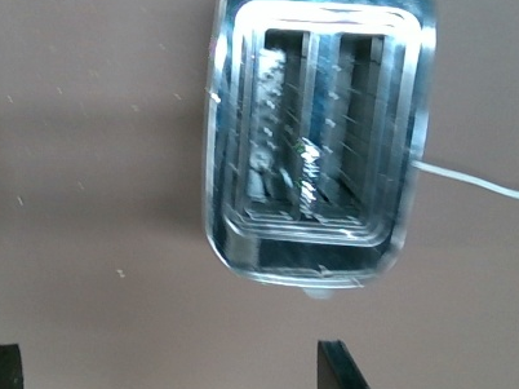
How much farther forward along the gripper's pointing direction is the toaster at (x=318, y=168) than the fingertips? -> About 0.206 meters
